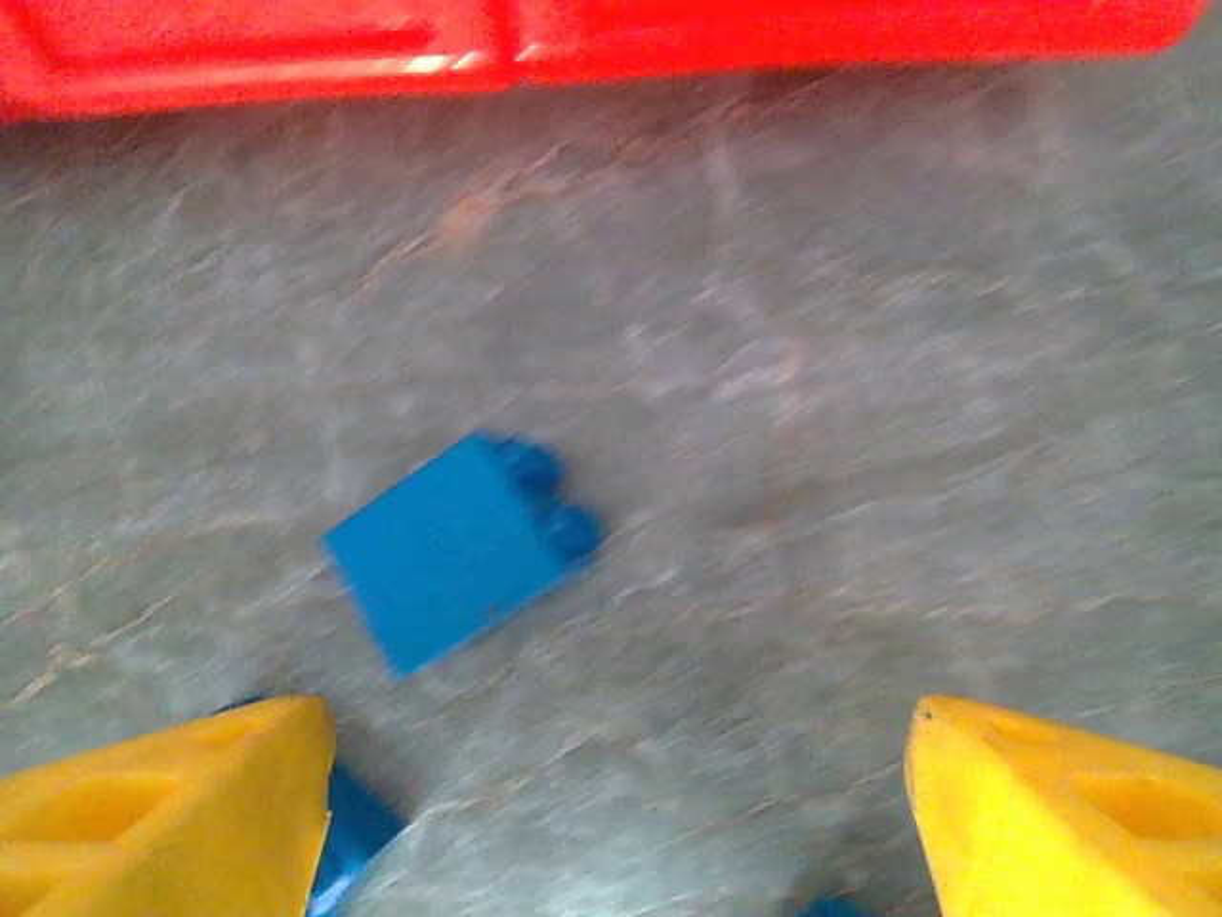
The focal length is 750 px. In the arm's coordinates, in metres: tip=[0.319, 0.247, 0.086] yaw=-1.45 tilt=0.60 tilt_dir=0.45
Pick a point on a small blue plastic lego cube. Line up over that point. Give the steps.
Small blue plastic lego cube: at (459, 551)
Spot straight below the gripper: (691, 650)
Offset right in the image ~ -0.039 m
Offset up in the image ~ 0.022 m
Image right, in the arm's axes = (cos(yaw), sin(yaw)) = (cos(-1.45), sin(-1.45)) = (0.121, -0.993)
Image up, in the arm's axes = (-sin(yaw), cos(yaw)) = (0.993, 0.121)
Move = offset right * image right + offset up * image up = -0.039 * (0.121, -0.993) + 0.022 * (0.993, 0.121) = (0.017, 0.041) m
New position = tip + move = (0.319, 0.247) + (0.017, 0.041) = (0.336, 0.288) m
Length of the move = sqrt(0.017**2 + 0.041**2) = 0.044 m
Lined up already (within 0.02 m)? 0.044 >= 0.02, so no
